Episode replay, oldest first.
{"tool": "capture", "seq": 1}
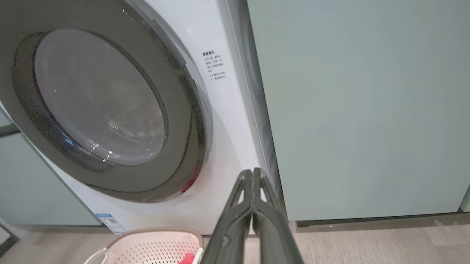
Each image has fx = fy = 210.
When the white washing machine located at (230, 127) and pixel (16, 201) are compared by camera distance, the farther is pixel (16, 201).
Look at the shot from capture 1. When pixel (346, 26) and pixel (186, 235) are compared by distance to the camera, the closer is pixel (346, 26).
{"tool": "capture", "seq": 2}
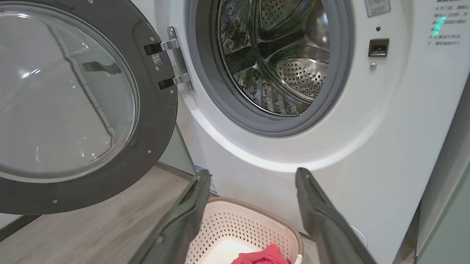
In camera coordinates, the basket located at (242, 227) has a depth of 0.551 m.
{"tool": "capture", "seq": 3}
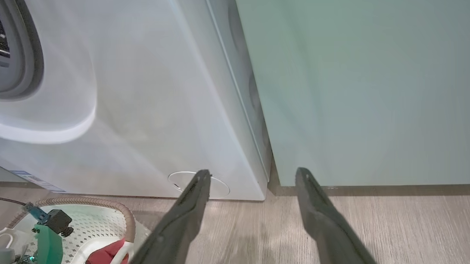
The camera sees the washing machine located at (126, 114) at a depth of 0.246 m.
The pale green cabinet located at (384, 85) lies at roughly 0.166 m from the camera.
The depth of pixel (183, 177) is 0.361 m.
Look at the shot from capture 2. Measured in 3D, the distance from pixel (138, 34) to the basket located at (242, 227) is 0.509 m.
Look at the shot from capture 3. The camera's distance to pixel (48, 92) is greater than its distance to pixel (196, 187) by 0.187 m.
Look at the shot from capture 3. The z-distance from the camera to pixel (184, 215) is 0.074 m.
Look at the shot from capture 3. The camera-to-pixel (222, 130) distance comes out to 0.239 m.
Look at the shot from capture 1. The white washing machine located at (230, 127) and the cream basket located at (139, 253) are 0.481 m apart.
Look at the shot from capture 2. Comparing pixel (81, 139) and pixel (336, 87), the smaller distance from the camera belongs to pixel (336, 87).
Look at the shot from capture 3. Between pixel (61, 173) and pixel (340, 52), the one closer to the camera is pixel (340, 52).
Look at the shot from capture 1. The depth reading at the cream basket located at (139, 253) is 0.605 m.
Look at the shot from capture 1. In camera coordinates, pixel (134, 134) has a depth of 0.515 m.
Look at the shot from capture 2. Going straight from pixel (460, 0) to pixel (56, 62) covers 0.554 m.
